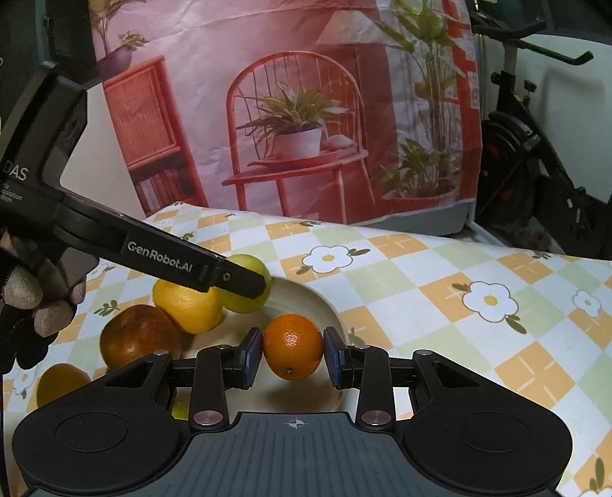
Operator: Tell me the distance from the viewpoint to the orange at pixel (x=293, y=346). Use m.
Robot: The depth is 0.132 m.
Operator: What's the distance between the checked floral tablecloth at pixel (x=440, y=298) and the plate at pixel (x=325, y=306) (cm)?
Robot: Approximately 10.9 cm.
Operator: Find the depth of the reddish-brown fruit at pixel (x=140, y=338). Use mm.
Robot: Its depth is about 177 mm.
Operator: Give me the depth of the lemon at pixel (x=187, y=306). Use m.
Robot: The camera is 0.219 m from the lemon at pixel (x=187, y=306).
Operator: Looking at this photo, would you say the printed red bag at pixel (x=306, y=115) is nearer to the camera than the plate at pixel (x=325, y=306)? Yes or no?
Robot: no
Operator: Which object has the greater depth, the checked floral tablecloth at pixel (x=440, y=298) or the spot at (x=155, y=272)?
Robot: The checked floral tablecloth at pixel (x=440, y=298) sits farther back.
